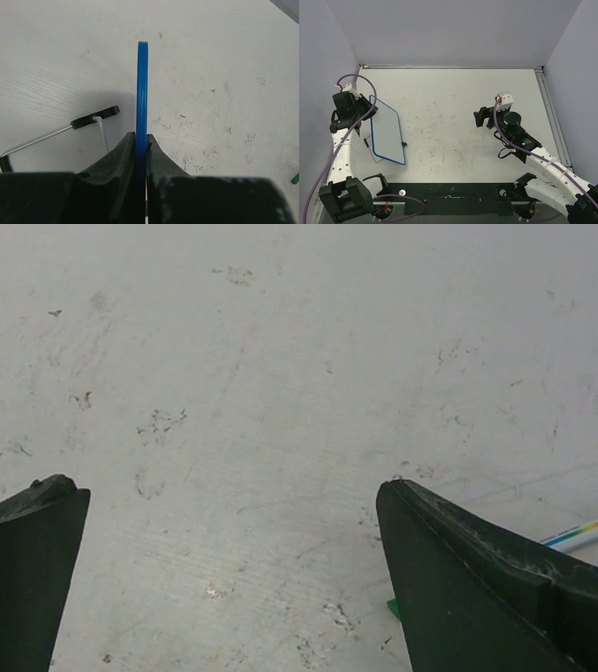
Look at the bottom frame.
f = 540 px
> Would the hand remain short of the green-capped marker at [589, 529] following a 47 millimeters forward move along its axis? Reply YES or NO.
YES.
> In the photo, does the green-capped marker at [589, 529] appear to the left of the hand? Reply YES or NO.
NO.
